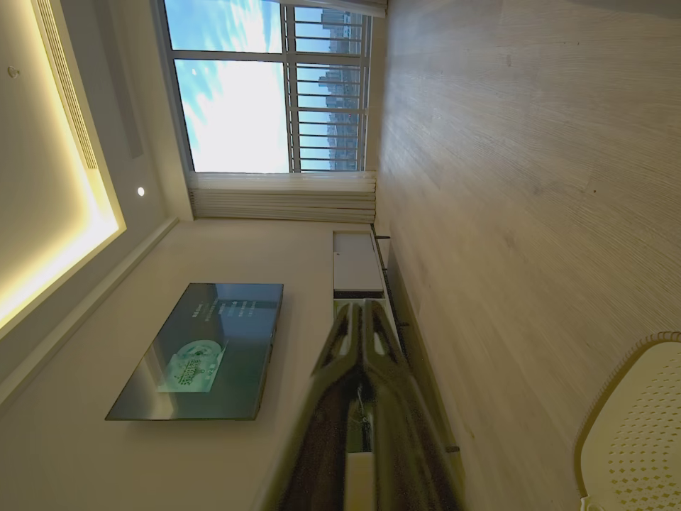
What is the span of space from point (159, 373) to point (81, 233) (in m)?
1.928

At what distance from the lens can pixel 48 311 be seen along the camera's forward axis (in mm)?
2621

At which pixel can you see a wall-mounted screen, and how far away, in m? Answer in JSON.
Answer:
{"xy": [204, 347], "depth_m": 2.173}

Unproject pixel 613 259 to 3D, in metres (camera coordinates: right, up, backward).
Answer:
(0.488, -0.007, -0.600)

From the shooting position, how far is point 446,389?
5.136ft

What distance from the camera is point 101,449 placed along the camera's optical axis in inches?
68.59

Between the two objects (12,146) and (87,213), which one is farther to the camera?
(87,213)

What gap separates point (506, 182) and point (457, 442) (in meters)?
1.083

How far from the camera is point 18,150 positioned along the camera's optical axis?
2663mm

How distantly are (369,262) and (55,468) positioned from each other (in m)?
1.976

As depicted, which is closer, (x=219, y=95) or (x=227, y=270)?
(x=227, y=270)

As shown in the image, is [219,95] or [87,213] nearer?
[87,213]

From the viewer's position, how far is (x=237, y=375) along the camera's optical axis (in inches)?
77.37

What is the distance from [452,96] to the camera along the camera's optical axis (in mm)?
1458

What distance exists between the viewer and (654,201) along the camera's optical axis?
0.515 meters

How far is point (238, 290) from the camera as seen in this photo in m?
2.711

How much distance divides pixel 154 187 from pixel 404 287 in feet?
10.152

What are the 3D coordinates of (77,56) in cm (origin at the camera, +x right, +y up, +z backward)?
(-222.8, 169.0, -303.3)
